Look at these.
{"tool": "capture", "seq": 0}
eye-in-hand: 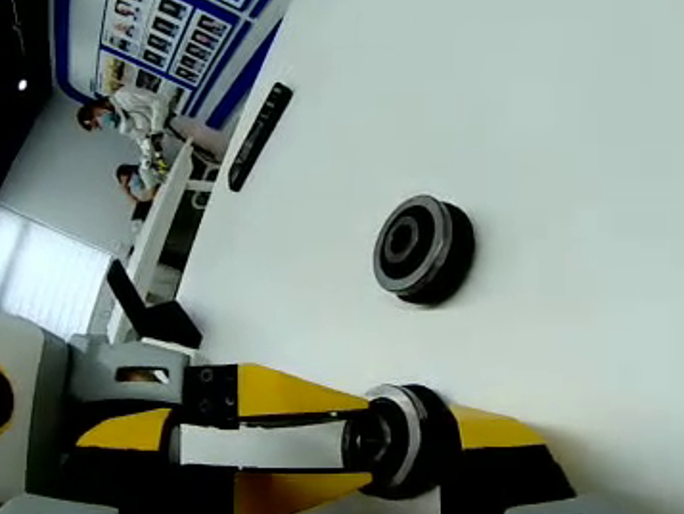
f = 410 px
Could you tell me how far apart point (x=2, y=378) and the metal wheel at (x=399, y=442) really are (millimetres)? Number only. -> 141
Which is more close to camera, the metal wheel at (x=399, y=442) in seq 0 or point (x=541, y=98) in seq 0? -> metal wheel at (x=399, y=442) in seq 0
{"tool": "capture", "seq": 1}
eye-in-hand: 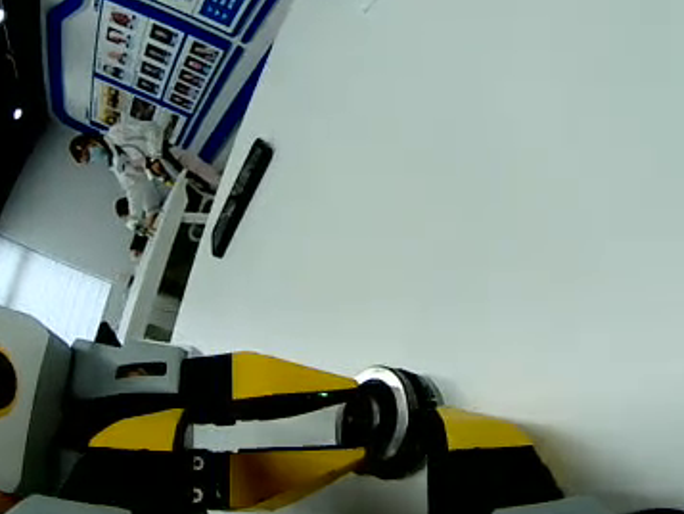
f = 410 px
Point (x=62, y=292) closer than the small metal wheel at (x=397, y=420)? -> no
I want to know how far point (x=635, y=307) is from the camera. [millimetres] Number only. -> 89
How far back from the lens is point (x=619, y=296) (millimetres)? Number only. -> 94
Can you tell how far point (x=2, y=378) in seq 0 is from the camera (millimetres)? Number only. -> 102
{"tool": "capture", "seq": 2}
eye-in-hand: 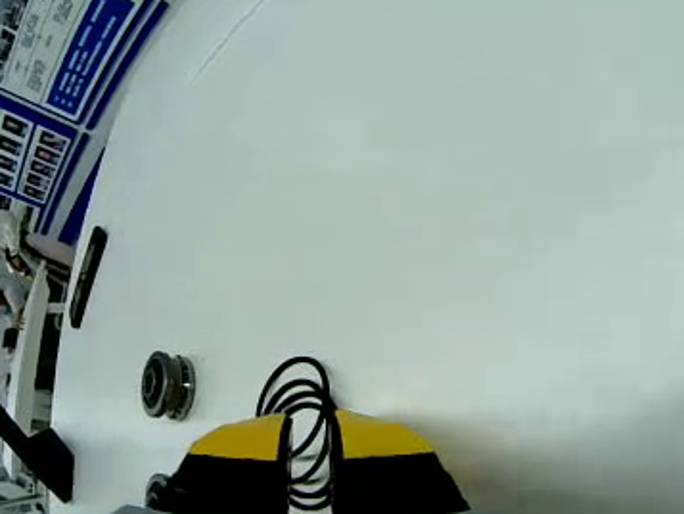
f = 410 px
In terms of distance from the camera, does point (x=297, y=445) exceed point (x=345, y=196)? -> no
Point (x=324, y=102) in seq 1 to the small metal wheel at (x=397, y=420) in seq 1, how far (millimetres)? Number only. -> 319
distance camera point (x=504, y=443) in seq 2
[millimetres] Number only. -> 97
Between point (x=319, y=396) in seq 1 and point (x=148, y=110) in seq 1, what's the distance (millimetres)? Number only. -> 3750
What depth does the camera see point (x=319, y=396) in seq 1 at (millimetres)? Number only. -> 143
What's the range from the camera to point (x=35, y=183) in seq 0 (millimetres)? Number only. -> 3269
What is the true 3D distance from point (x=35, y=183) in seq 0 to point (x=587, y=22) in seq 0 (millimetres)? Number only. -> 4569
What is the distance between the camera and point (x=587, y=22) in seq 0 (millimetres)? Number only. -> 129
